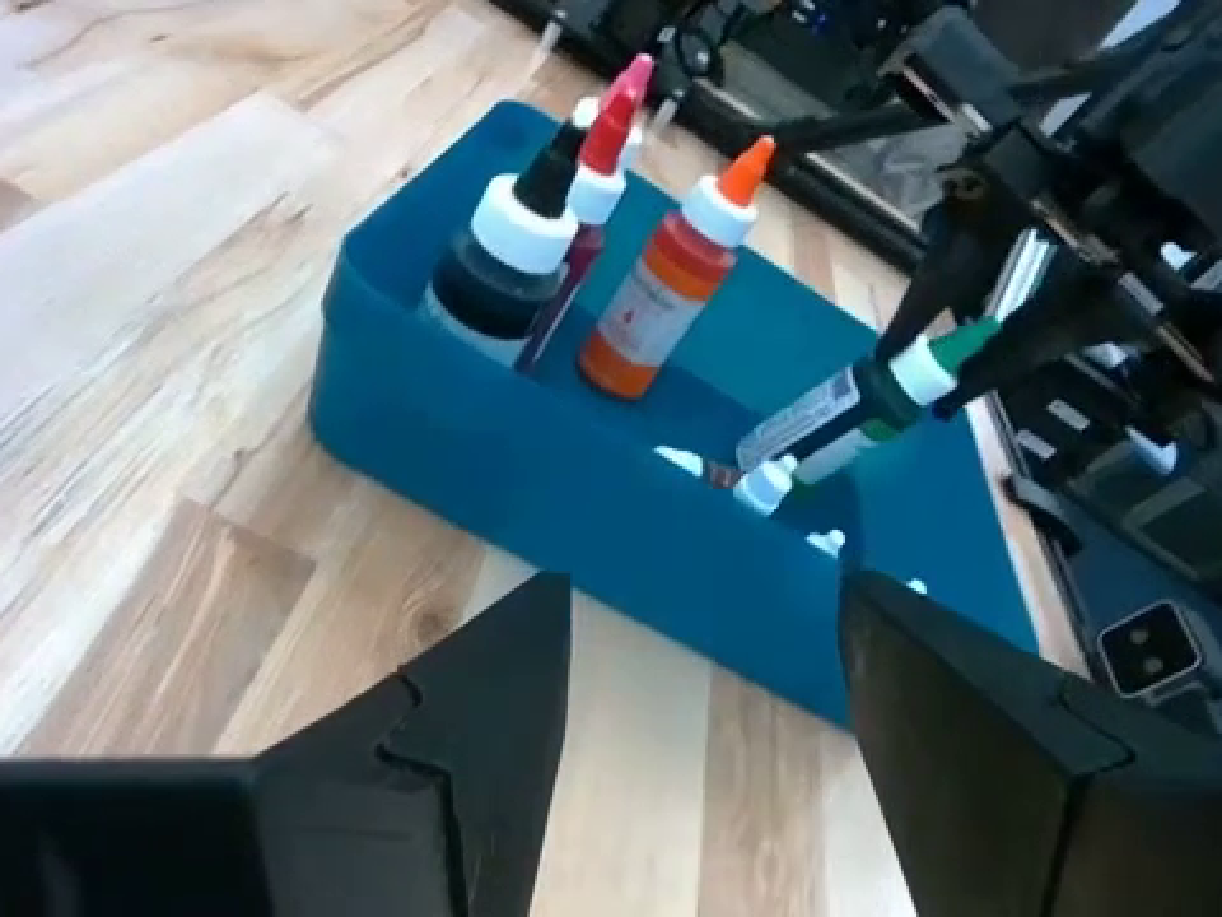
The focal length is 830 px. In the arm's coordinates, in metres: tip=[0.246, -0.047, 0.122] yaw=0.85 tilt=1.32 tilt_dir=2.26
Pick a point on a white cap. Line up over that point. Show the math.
White cap: at (525, 238)
Going straight down, the gripper lands: below the image
Offset right in the image ≈ -0.031 m
Offset up in the image ≈ 0.142 m
Image right, in the arm's axes = (cos(yaw), sin(yaw)) = (cos(0.85), sin(0.85)) = (0.660, 0.751)
Image up, in the arm's axes = (-sin(yaw), cos(yaw)) = (-0.751, 0.660)
Move = offset right × image right + offset up × image up = -0.031 × (0.660, 0.751) + 0.142 × (-0.751, 0.660) = (-0.127, 0.070) m
Goal = tip + move = (0.246, -0.047) + (-0.127, 0.070) = (0.119, 0.023) m
Distance to move = √((-0.127)² + 0.070²) = 0.145 m
Lined up before the move (within 0.02 m)? 0.145 ≥ 0.02, so no
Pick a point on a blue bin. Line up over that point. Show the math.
Blue bin: at (520, 454)
Going straight down, the gripper lands: below the image
Offset right in the image ≈ -0.004 m
Offset up in the image ≈ 0.121 m
Image right, in the arm's axes = (cos(yaw), sin(yaw)) = (cos(0.85), sin(0.85)) = (0.660, 0.751)
Image up, in the arm's axes = (-sin(yaw), cos(yaw)) = (-0.751, 0.660)
Move = offset right × image right + offset up × image up = -0.004 × (0.660, 0.751) + 0.121 × (-0.751, 0.660) = (-0.094, 0.077) m
Goal = tip + move = (0.246, -0.047) + (-0.094, 0.077) = (0.152, 0.030) m
Distance to move = √((-0.094)² + 0.077²) = 0.122 m
Lined up before the move (within 0.02 m)? 0.122 ≥ 0.02, so no
